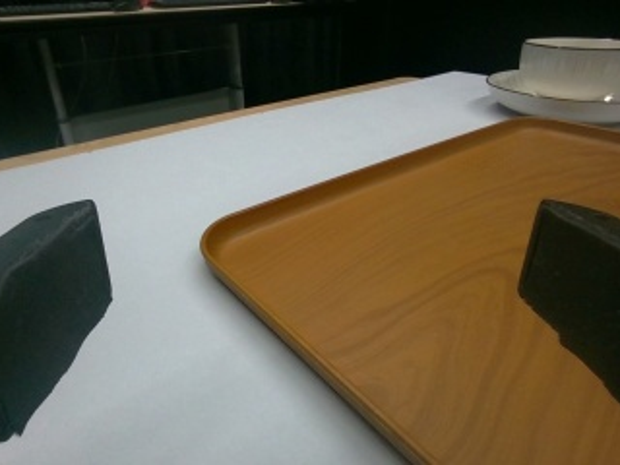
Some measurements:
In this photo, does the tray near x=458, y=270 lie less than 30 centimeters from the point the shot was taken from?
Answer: Yes
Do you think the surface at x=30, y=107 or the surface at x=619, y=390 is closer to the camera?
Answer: The surface at x=619, y=390
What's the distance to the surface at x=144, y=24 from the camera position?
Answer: 110.3 centimeters
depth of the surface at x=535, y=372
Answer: 16.4 centimeters
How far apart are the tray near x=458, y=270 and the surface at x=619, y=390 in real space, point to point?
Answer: 15.2 centimeters
